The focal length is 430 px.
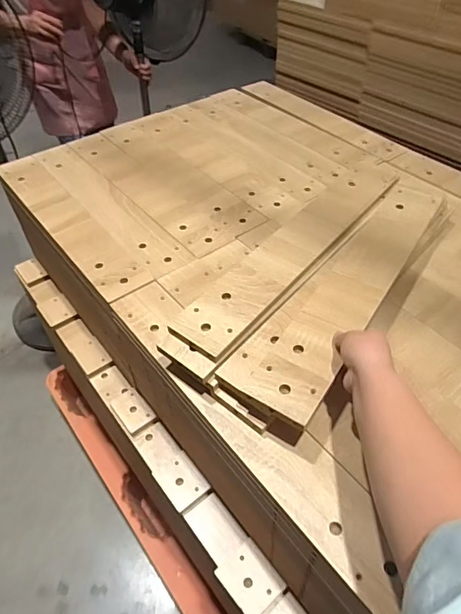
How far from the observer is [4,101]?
124.9 cm

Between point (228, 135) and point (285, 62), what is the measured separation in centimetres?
58.9

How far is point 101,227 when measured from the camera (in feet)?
2.810

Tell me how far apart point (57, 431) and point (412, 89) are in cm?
157.3

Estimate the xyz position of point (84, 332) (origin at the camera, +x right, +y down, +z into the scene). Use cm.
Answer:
(-34.5, 6.2, 103.0)

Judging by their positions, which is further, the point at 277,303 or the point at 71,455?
the point at 71,455

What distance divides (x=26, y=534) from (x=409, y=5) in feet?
5.997

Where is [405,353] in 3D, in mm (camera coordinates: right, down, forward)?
(259, 69, 634)

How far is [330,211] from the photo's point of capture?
775 millimetres

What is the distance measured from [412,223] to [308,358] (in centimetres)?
35.1

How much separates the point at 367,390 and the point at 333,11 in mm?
1257

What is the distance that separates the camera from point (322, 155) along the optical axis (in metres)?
1.022

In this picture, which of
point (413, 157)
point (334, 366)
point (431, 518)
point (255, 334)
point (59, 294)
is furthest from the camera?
point (59, 294)

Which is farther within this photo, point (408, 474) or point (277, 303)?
point (277, 303)

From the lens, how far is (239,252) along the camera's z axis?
800mm

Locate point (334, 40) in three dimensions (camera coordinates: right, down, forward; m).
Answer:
(0.313, -0.801, 1.317)

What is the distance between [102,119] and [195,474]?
5.875 ft

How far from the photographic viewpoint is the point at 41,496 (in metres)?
1.377

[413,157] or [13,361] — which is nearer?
[413,157]

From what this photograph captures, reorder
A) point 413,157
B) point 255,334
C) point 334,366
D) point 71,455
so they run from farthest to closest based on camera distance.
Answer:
1. point 71,455
2. point 413,157
3. point 255,334
4. point 334,366

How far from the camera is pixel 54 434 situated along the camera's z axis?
1522mm

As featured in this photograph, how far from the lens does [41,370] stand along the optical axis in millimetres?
1729

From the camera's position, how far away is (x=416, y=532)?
33.4 cm
